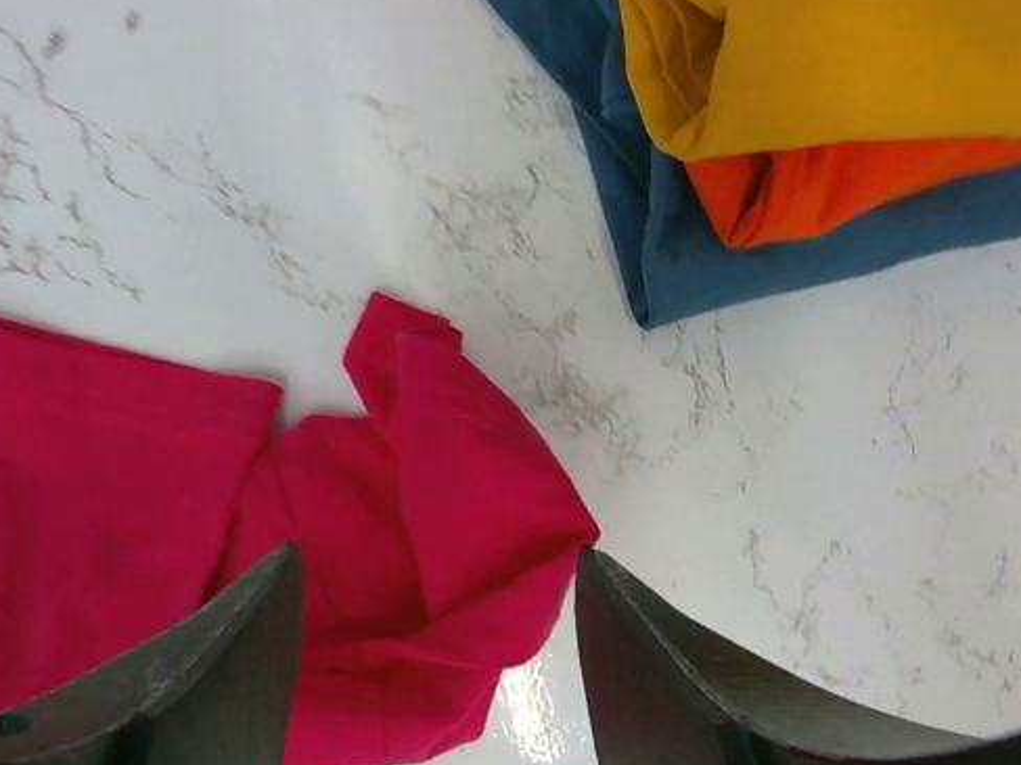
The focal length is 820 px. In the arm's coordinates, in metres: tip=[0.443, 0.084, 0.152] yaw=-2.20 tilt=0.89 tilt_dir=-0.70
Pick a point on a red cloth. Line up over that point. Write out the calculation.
Red cloth: at (17, 500)
Going straight down, the gripper lands at: (414, 532)
Error right in the image ≈ -0.124 m
Error up in the image ≈ 0.010 m
Image right, in the arm's axes = (cos(yaw), sin(yaw)) = (cos(-2.20), sin(-2.20)) = (-0.589, -0.808)
Image up, in the arm's axes = (-sin(yaw), cos(yaw)) = (0.808, -0.589)
Move = error right * image right + error up * image up = -0.124 * (-0.589, -0.808) + 0.010 * (0.808, -0.589) = (0.081, 0.094) m
Target = tip + move = (0.443, 0.084) + (0.081, 0.094) = (0.524, 0.178) m
Distance to move = sqrt(0.081^2 + 0.094^2) = 0.124 m
Lined up before the move (within 0.02 m)? 0.124 >= 0.02, so no
